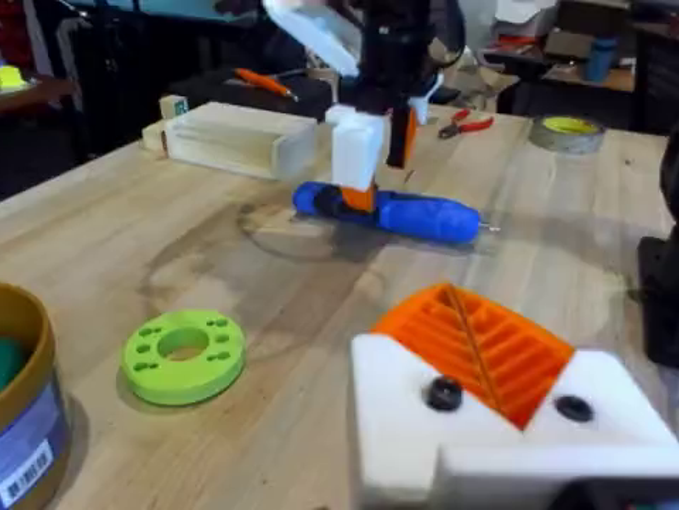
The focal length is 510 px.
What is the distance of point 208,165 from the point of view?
2.356 feet

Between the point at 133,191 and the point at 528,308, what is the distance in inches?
19.00

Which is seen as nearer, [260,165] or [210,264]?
[210,264]

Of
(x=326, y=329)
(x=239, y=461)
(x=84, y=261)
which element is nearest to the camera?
(x=239, y=461)

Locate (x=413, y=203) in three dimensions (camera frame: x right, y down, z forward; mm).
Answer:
(77, -54, 539)

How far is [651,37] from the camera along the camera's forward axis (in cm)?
142.6

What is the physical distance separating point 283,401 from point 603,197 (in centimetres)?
50.0

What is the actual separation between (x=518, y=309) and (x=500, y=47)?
3.12m

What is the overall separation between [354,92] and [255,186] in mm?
257

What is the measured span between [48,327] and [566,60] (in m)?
3.53

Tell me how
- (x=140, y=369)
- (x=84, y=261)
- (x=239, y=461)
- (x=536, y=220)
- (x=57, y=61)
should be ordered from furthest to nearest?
1. (x=57, y=61)
2. (x=536, y=220)
3. (x=84, y=261)
4. (x=140, y=369)
5. (x=239, y=461)

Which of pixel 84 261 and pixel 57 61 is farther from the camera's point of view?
pixel 57 61

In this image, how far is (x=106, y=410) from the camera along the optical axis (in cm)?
35.3

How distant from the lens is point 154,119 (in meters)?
2.09

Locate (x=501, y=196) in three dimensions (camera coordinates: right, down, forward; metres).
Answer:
(0.202, -0.074, 0.651)

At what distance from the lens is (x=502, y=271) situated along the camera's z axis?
51.0 cm

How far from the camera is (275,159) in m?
0.67

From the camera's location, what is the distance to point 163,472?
1.030 feet

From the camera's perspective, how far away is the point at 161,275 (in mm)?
490

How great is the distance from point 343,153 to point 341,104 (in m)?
0.04

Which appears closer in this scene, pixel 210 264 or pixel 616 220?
pixel 210 264

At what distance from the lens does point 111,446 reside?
328 millimetres

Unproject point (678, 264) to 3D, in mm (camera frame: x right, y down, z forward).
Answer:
(288, 8, 445)
